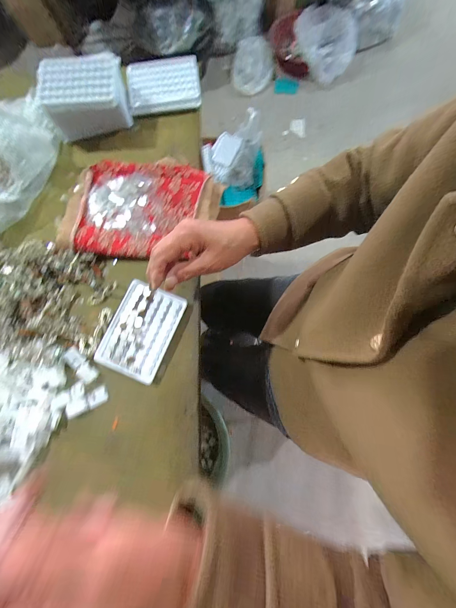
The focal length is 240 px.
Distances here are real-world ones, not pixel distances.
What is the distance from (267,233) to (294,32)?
1.59 metres

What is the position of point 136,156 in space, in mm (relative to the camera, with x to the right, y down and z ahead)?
(-165, -266, 423)

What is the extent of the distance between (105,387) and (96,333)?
0.08 m

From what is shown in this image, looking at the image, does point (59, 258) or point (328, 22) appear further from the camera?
point (328, 22)

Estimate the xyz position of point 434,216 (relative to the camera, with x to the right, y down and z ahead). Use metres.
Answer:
(0.117, -0.050, 0.133)

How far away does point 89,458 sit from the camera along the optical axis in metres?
0.32

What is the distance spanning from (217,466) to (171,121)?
3.399 feet

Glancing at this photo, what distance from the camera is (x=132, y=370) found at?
1.103ft

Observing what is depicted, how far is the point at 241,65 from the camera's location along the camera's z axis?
4.010ft

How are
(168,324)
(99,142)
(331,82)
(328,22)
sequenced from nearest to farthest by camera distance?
(168,324) < (99,142) < (328,22) < (331,82)

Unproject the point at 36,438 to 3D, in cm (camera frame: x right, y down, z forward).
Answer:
(-25.8, 18.1, 31.7)

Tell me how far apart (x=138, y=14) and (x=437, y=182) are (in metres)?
1.76

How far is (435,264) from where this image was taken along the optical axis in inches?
5.45

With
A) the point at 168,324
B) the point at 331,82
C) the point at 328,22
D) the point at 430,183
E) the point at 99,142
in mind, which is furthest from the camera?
the point at 331,82

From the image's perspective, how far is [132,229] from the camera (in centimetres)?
38.3

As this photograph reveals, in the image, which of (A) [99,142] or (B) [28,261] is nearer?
(B) [28,261]

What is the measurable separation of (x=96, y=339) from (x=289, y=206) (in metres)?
0.33

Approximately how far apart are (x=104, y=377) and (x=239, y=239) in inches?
10.81

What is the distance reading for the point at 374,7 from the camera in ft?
3.59

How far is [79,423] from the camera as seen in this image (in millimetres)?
329

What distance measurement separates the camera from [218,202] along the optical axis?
1.311ft

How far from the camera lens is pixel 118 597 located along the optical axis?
4.36 inches

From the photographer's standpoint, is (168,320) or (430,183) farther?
(168,320)
